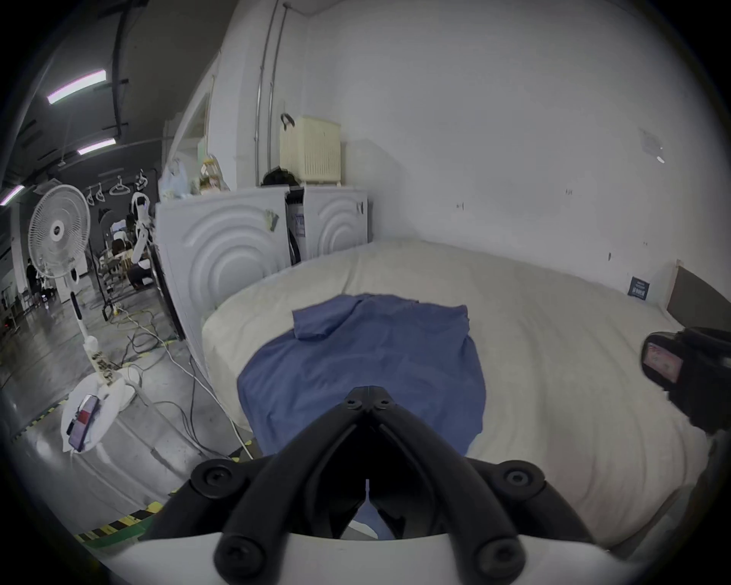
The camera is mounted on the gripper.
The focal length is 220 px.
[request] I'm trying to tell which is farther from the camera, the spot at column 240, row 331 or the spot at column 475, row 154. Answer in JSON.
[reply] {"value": "spot at column 475, row 154"}
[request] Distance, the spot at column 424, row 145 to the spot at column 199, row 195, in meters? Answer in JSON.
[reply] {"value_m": 1.257}
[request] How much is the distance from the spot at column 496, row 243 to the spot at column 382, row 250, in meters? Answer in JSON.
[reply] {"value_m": 0.692}
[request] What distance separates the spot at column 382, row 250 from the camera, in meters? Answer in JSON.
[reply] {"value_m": 1.033}
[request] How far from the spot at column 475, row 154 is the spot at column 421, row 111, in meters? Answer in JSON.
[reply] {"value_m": 0.459}
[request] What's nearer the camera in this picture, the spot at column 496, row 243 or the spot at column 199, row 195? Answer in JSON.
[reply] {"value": "spot at column 199, row 195"}
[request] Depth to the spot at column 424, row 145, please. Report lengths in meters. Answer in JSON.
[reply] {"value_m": 1.133}
